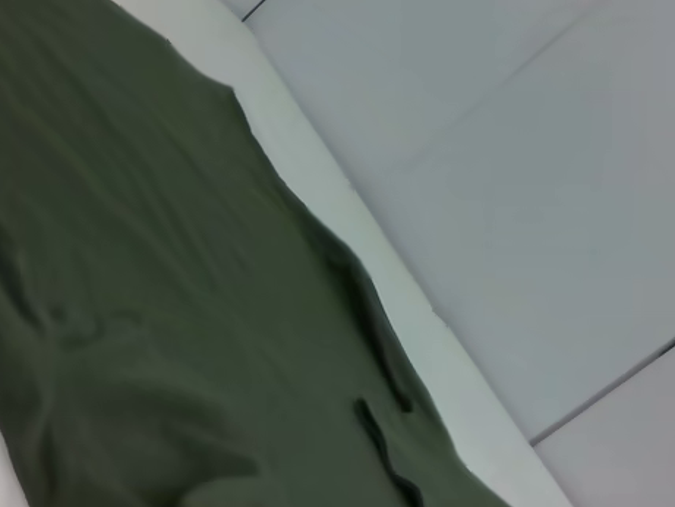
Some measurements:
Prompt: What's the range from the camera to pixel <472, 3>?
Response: about 120.6 cm

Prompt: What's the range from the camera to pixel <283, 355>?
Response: about 52.0 cm

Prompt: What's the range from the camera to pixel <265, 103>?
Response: about 106.9 cm

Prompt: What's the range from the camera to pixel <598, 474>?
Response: about 94.7 cm

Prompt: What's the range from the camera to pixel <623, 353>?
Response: about 97.1 cm

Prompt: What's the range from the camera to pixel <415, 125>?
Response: about 119.5 cm

